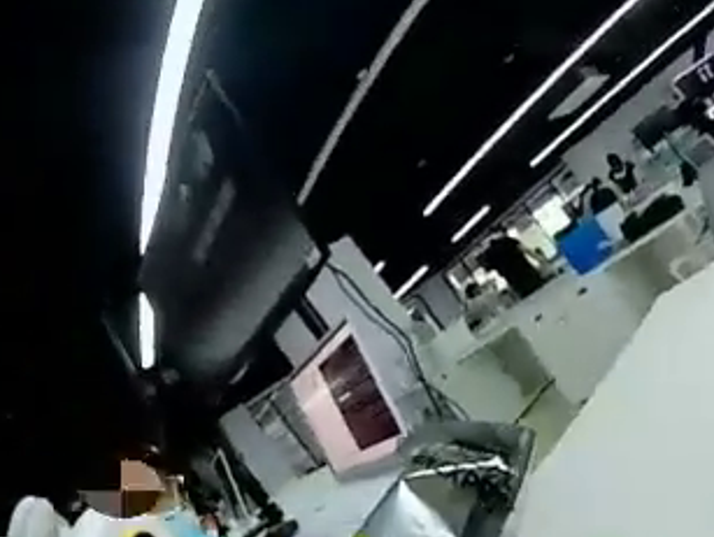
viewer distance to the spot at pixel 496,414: 144.6 inches.
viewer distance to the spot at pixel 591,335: 104.0 inches.
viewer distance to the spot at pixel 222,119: 27.3 inches.
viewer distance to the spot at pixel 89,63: 76.5 inches.
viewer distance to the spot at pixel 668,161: 184.7 inches.
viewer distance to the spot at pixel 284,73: 114.7 inches.
